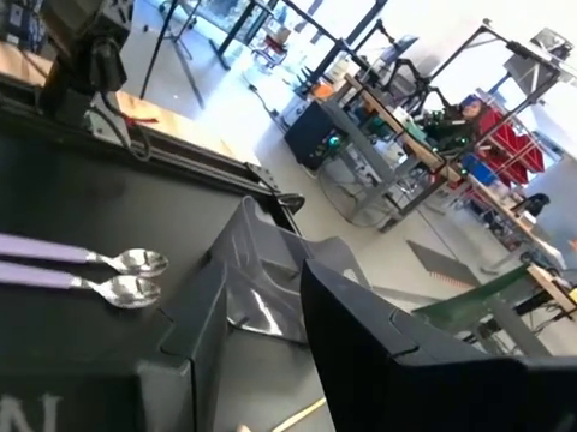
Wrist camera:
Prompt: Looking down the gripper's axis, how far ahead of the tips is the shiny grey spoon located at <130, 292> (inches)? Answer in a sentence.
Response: The remaining forward travel before the fingers are even with the shiny grey spoon located at <130, 292> is 8.3 inches.

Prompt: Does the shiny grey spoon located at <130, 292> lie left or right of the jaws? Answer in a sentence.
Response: To bring the tool in line with the shiny grey spoon located at <130, 292>, nudge it left.

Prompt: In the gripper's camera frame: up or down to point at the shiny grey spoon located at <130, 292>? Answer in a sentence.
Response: In the wrist camera frame, the gripper points at the shiny grey spoon located at <130, 292> by going down.

